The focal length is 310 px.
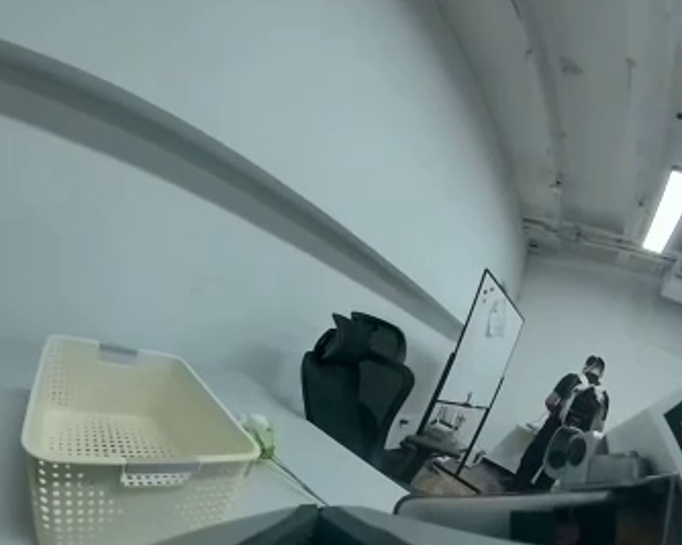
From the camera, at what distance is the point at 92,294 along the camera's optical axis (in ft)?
2.729

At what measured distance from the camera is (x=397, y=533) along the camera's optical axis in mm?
67

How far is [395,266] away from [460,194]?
3.084ft

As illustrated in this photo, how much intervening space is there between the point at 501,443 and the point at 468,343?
2.461 metres

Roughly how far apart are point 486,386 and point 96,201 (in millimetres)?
2726

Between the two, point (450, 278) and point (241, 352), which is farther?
point (450, 278)

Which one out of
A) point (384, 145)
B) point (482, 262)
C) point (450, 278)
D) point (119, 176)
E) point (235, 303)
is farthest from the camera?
point (482, 262)

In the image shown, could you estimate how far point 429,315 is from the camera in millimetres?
2499

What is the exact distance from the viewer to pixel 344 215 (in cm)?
144.0

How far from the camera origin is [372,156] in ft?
5.029

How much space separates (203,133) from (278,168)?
0.984ft

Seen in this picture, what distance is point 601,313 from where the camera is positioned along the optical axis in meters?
3.356

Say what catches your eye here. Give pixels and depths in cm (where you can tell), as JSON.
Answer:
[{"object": "flowers", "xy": [262, 437]}, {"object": "basket", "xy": [129, 437], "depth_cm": 41.1}]

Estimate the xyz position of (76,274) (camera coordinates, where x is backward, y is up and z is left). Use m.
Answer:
(-0.793, 0.043, 0.814)

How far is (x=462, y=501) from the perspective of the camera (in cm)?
11.1

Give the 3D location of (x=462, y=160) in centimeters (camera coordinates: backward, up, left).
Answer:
(-224.4, 84.3, -87.2)

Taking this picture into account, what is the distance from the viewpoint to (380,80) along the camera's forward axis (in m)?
1.518
